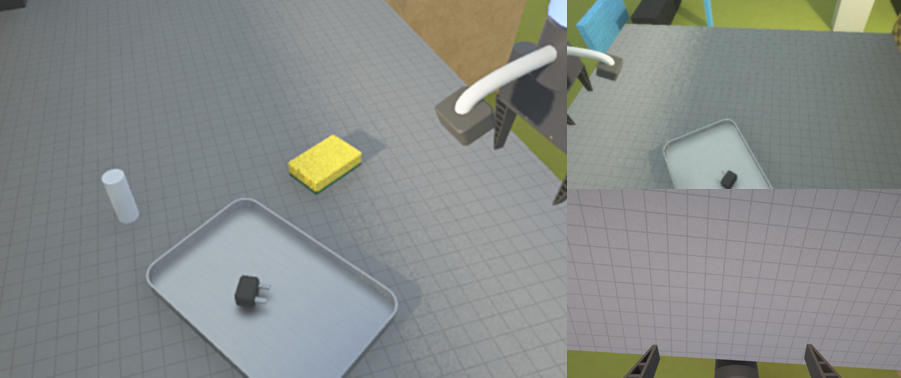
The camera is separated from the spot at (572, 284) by 31.4 cm.
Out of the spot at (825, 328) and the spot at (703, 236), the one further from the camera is the spot at (825, 328).
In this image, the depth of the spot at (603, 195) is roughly 26.0 cm.
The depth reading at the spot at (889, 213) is 27.6 cm.
